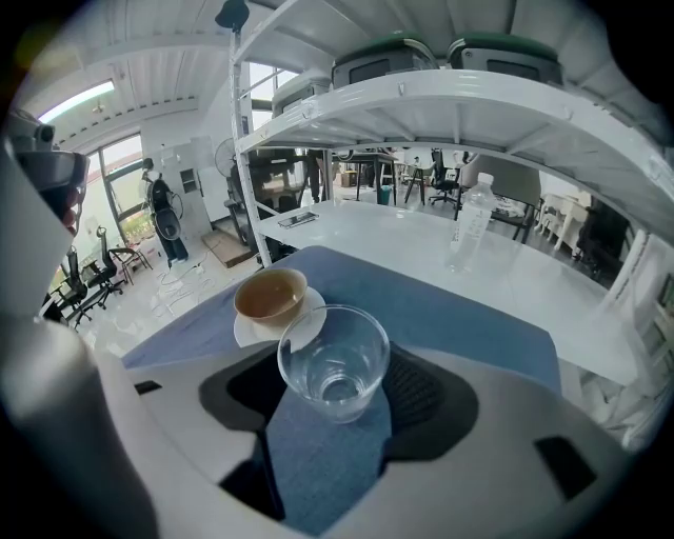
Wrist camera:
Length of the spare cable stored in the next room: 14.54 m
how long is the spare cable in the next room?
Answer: The spare cable is 14.54 m long.
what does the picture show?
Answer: A gripper holds a clear cup over a blue mat on a white surface, with a brown bowl and a bottle nearby and a workspace with chairs behind.
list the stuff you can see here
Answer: A clear cup, a brown bowl, a white saucer, a plastic bottle, a blue mat, a white shelf rack, some office chairs and the gripper.
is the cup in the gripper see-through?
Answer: Yes, it's clear.
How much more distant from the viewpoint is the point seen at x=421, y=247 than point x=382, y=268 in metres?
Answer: Depth difference is 0.084m.
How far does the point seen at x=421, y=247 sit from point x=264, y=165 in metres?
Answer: Best guess: 0.875m.
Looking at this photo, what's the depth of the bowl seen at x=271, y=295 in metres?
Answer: It's roughly 0.277m from the lens.
